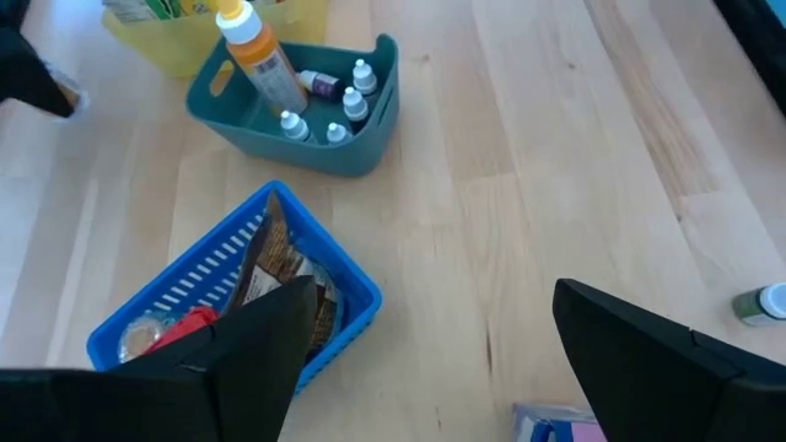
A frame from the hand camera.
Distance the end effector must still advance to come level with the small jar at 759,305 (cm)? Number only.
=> 9.2
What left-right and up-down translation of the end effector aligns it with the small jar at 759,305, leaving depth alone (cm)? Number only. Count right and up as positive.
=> 18.8, -5.9
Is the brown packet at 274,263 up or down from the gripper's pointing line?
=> down
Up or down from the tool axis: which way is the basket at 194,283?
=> down
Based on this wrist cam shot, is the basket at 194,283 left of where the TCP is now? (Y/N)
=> Y.
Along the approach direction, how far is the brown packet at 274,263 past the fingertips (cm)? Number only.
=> 8.8
